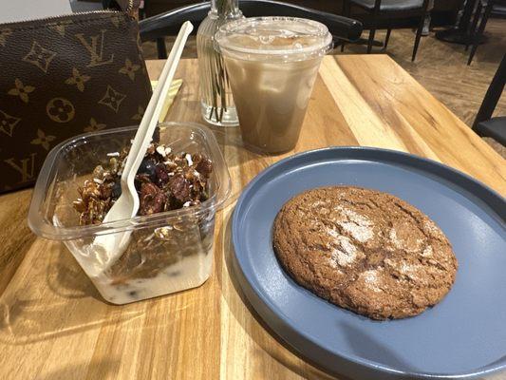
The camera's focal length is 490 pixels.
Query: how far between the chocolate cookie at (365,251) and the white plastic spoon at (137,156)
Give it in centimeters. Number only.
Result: 15
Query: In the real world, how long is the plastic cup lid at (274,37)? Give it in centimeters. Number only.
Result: 9
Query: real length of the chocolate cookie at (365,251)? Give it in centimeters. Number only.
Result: 12
